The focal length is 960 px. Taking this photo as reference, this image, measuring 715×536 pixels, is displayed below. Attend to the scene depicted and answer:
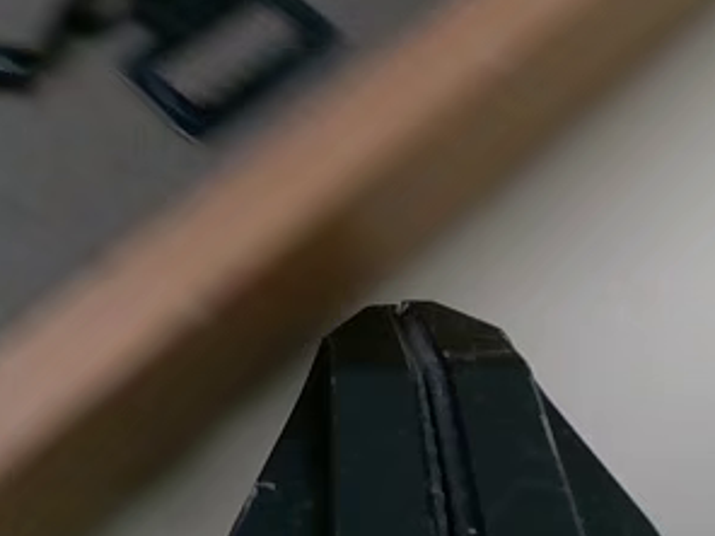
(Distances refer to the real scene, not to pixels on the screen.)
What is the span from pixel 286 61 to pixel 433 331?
39 mm

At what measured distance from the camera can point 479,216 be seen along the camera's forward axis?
0.121 meters

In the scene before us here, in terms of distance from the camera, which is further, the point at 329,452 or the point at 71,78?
the point at 71,78

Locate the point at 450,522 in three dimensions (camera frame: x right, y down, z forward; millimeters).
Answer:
(6, 17, 64)

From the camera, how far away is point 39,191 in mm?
97

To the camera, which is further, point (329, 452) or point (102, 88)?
point (102, 88)

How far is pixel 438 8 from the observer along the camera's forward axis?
10.4cm

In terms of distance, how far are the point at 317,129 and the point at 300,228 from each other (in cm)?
1.1

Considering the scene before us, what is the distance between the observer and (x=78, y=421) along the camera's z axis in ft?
0.280

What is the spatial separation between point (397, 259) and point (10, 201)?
0.045 meters

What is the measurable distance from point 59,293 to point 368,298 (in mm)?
38

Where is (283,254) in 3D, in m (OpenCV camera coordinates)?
(-0.007, -0.001, 0.092)

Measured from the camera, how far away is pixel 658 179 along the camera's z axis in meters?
0.121

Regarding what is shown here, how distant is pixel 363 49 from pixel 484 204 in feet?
0.093

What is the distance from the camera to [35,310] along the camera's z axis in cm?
8.7

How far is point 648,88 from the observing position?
0.422 ft

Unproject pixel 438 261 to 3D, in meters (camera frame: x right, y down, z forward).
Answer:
(0.010, -0.001, 0.118)

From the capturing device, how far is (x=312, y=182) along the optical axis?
9.2 cm

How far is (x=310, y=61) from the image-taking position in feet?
0.340

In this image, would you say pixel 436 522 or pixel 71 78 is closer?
pixel 436 522
